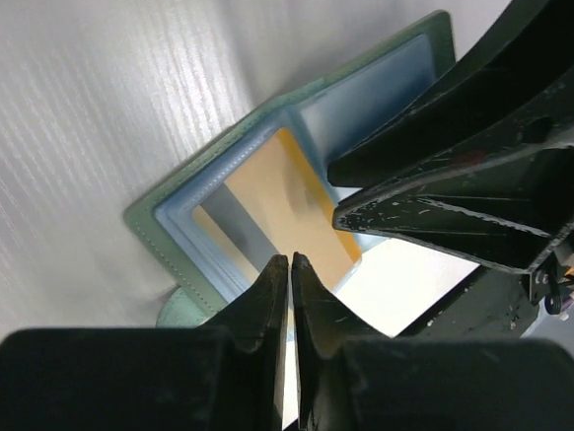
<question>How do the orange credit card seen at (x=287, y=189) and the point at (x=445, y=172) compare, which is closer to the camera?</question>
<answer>The point at (x=445, y=172) is the nearer one.</answer>
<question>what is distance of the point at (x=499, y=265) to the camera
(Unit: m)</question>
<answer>0.15 m or so.</answer>
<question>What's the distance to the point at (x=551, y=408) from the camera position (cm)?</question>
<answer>Around 3 cm.</answer>
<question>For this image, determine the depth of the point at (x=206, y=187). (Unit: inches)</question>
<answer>The point at (x=206, y=187) sits about 6 in away.</answer>
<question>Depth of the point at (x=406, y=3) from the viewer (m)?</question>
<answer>0.19 m.</answer>
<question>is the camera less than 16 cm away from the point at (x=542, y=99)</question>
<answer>yes</answer>
